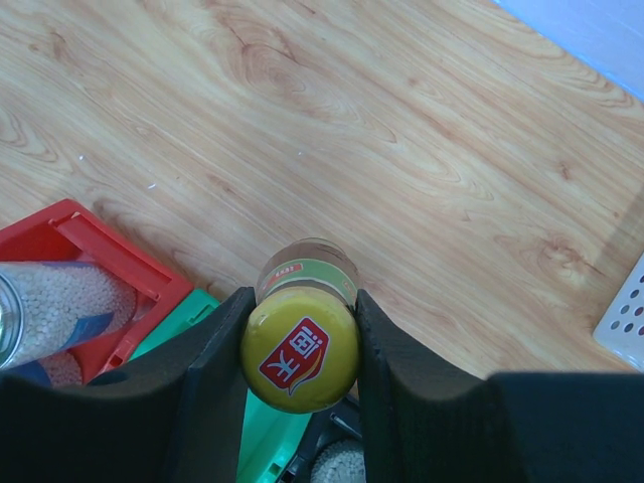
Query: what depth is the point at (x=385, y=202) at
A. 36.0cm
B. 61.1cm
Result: A
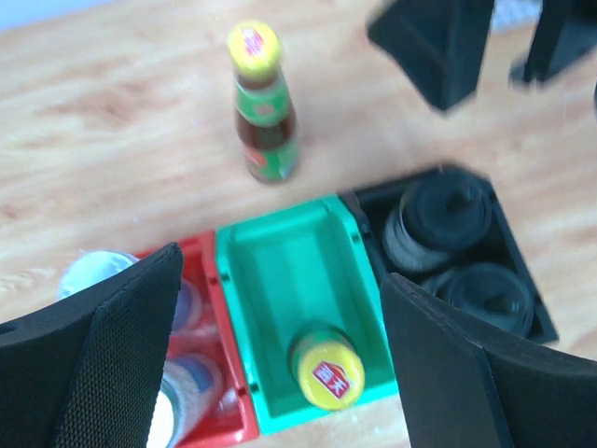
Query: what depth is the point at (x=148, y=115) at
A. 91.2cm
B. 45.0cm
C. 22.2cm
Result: B
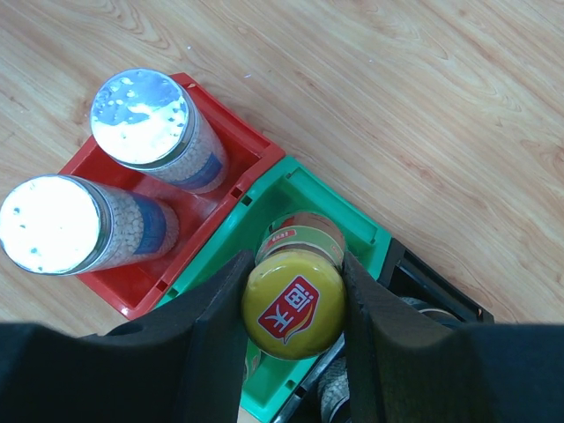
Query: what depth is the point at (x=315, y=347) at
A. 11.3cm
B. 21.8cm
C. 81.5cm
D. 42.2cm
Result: A
